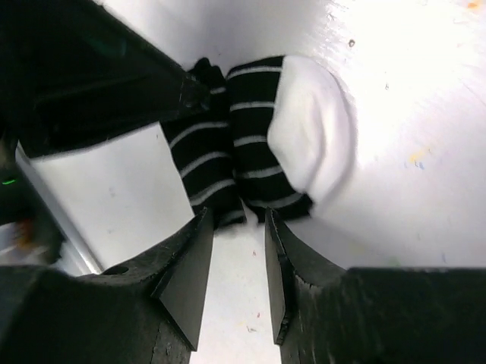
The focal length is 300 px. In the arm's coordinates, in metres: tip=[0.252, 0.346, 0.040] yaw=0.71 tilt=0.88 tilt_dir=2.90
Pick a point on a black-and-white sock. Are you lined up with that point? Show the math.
Black-and-white sock: at (252, 83)
Spot straight below the gripper: (256, 209)
Gap right in the picture ≈ -0.001 m
Gap up in the picture ≈ 0.066 m
Picture right, in the arm's axes = (cos(yaw), sin(yaw)) = (cos(0.71), sin(0.71)) = (0.758, 0.652)
Picture up, in the arm's axes = (-sin(yaw), cos(yaw)) = (-0.652, 0.758)
Move = gap right × picture right + gap up × picture up = -0.001 × (0.758, 0.652) + 0.066 × (-0.652, 0.758) = (-0.044, 0.049) m
Goal = tip + move = (0.252, 0.346) + (-0.044, 0.049) = (0.208, 0.395) m
Distance to move = √((-0.044)² + 0.049²) = 0.066 m
Lined up (within 0.02 m)? 0.066 ≥ 0.02, so no
